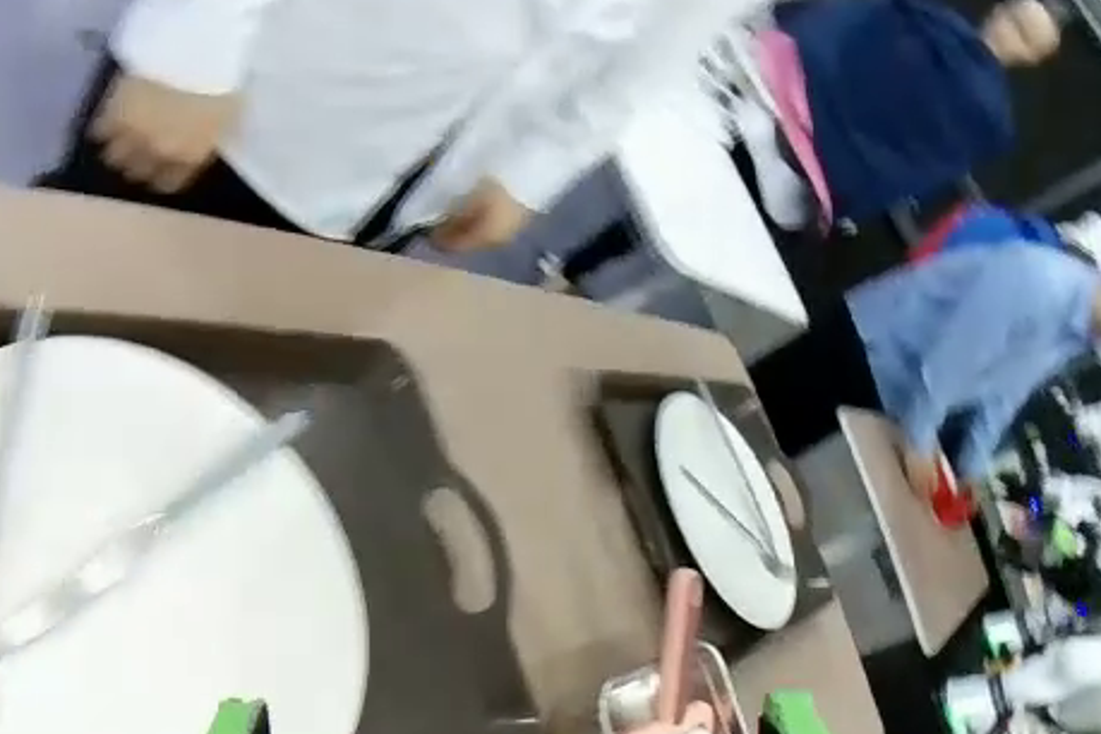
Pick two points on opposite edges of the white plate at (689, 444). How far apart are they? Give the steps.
Physical span ≈ 27.2 cm
Edges: (675, 394), (778, 627)
Span in pixels = √((778 − 675)² + (627 − 394)²) = 255 px
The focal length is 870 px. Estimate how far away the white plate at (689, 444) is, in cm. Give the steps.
Distance from the camera = focal length × physical span / span in pixels = 870 × 27.2 / 255 = 92.8 cm
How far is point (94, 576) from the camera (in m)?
0.363
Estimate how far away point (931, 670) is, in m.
1.846
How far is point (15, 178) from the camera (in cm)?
136.9
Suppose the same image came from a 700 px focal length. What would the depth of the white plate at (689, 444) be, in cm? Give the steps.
Distance from the camera = focal length × physical span / span in pixels = 700 × 27.2 / 255 = 74.7 cm
